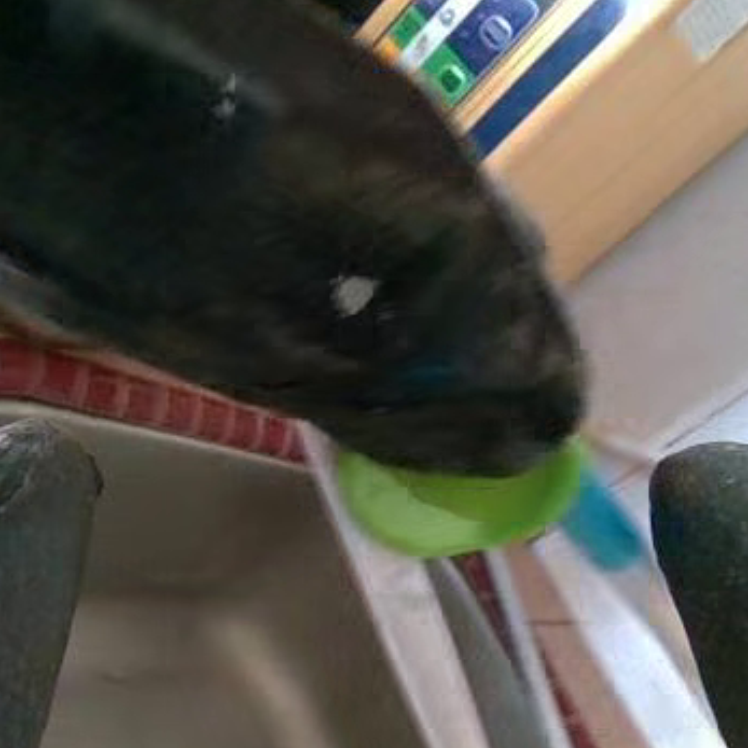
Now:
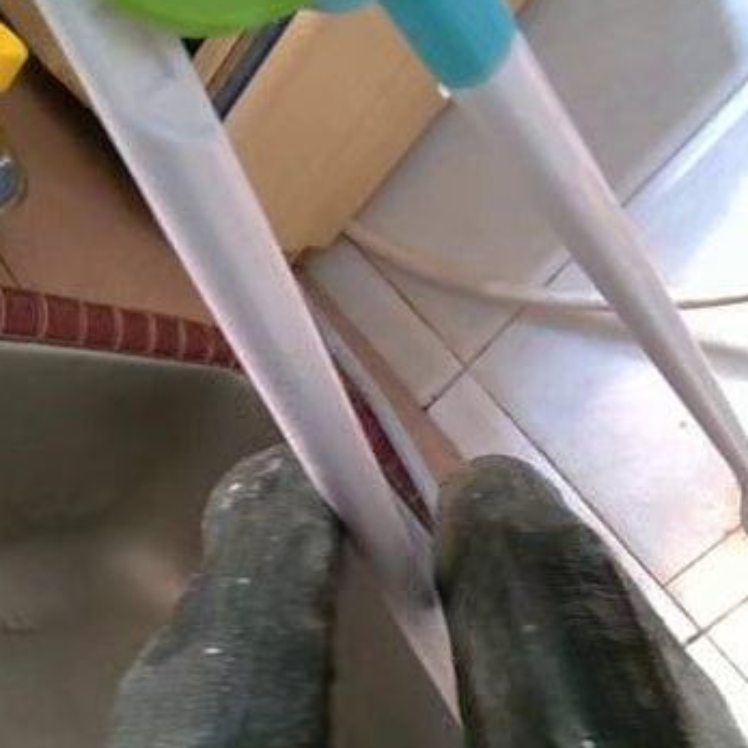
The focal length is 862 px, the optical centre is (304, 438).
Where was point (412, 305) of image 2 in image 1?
hidden
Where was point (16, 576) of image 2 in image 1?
[125, 628]
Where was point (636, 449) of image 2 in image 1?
hidden
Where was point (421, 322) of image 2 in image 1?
hidden
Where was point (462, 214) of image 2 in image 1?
[596, 365]
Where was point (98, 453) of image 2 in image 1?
[218, 534]
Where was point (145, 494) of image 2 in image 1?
[253, 576]
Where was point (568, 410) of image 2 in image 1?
hidden
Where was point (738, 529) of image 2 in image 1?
out of view
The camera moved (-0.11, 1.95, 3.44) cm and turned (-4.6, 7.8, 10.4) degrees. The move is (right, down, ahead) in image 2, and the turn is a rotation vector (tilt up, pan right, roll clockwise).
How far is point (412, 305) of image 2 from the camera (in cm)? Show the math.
In image 1: hidden, so can't triangulate
Depth by eye ~ 53.1 cm
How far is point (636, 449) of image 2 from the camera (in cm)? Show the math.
In image 1: hidden, so can't triangulate
Depth by eye ~ 46.4 cm
